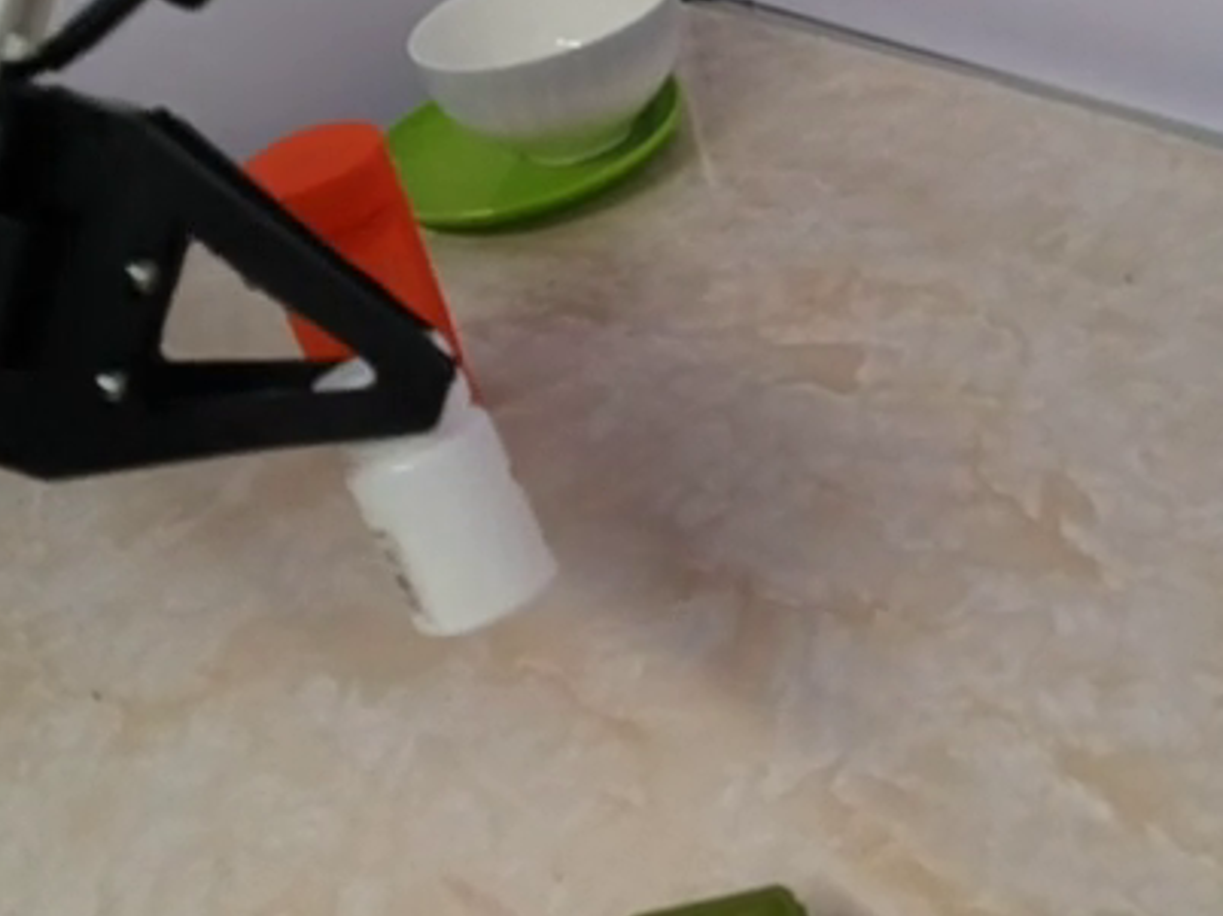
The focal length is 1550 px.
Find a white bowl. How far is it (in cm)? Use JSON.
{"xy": [558, 101], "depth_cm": 63.7}
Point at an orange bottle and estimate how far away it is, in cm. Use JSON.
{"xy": [327, 174], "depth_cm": 48.8}
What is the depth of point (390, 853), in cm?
40.2
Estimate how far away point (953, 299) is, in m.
0.546
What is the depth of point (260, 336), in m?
0.633
